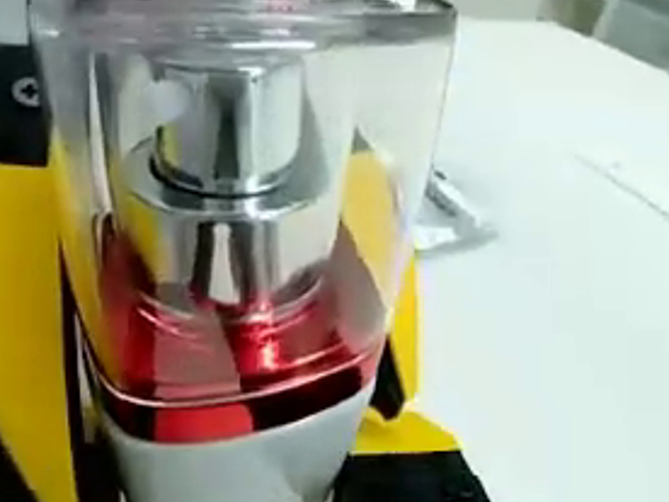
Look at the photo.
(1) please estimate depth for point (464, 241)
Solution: approx. 0.306 metres
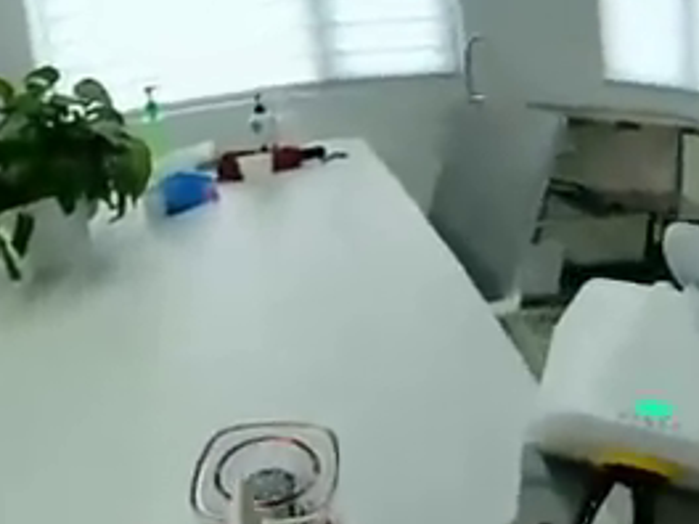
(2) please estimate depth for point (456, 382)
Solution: approx. 0.464 metres
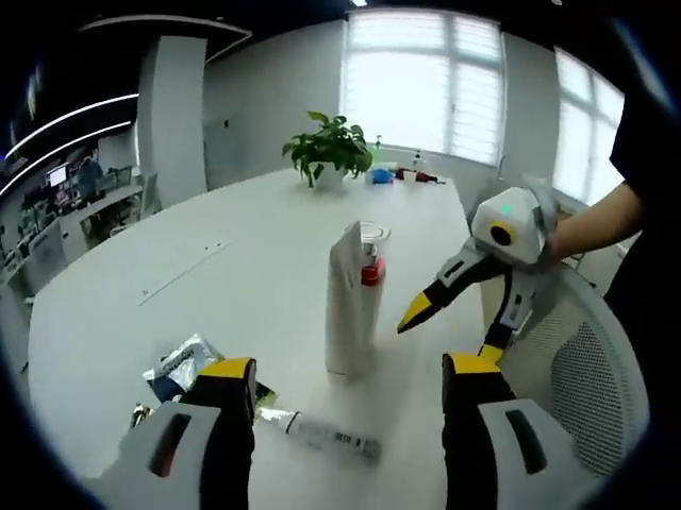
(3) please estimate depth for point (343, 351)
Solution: approx. 0.196 metres
